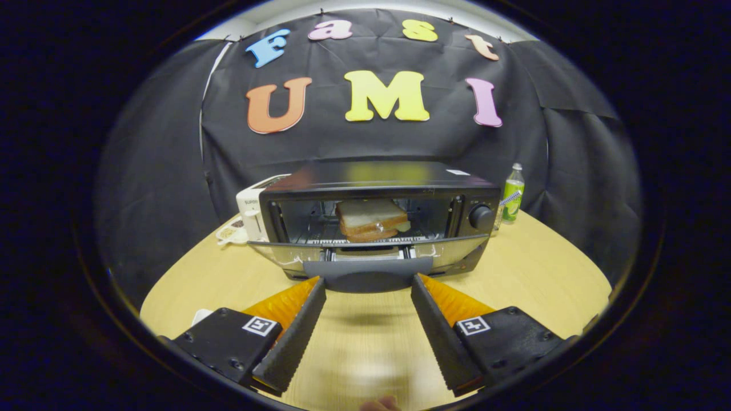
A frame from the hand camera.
Between pixel (x=484, y=295) and pixel (x=297, y=125), the greater distance from the camera belongs to pixel (x=297, y=125).
The scene depth at pixel (x=440, y=99) is 684 mm.
Pixel (x=504, y=134) appears at a camera distance of 699 mm.
The distance between the lens and pixel (x=468, y=185) is 211 mm.
From the lens, pixel (x=420, y=103) is about 698 mm away.
